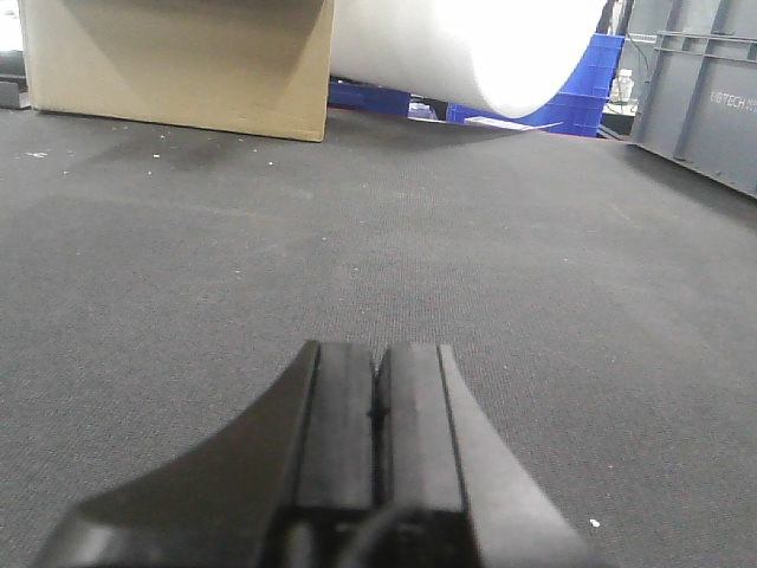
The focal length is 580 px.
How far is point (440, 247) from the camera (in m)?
0.58
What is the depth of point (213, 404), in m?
0.32
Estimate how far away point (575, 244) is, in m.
0.64
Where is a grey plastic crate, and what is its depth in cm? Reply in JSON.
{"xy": [698, 107], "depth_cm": 103.0}
